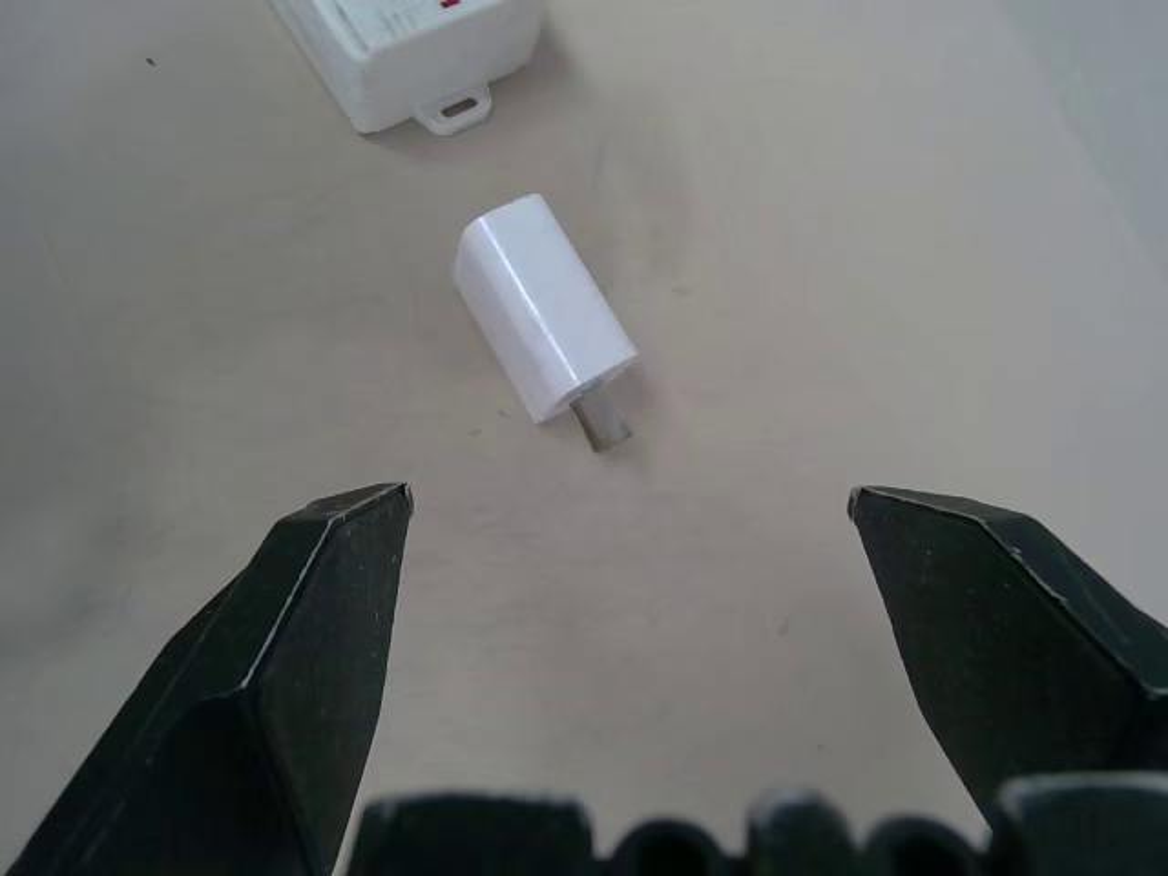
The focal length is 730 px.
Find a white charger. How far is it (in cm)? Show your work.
Position in the image: (557, 338)
Edges: (486, 215), (618, 443)
Apparent size = sqrt((618 - 486)^2 + (443 - 215)^2) = 263 px
Real size: about 6.3 cm
Distance = focal length * real size / apparent size = 730 * 6.3 / 263 = 17.5 cm
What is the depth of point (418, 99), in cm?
18.8
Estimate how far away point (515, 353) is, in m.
0.171
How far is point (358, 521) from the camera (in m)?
0.081
